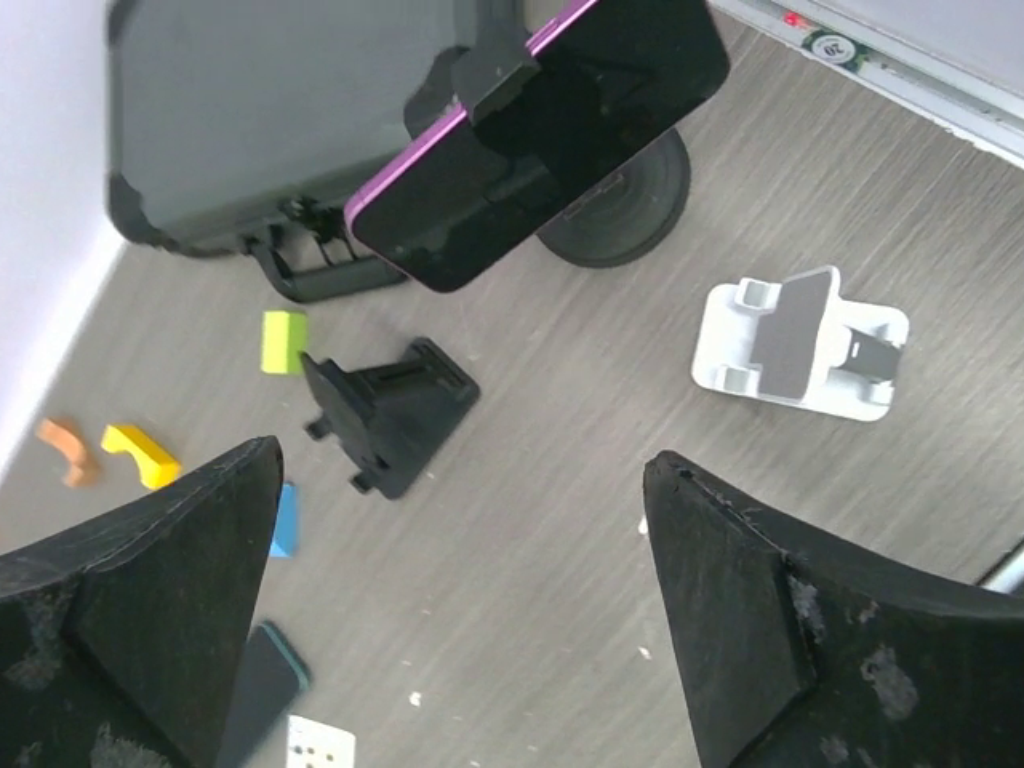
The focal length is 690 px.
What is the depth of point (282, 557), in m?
0.581
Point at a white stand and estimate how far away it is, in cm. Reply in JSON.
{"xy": [781, 368], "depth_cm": 34.0}
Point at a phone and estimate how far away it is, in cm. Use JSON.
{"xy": [485, 180], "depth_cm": 25.6}
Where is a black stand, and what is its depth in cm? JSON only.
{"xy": [372, 416], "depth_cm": 41.4}
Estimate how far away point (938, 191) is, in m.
0.386
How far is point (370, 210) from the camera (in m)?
0.252
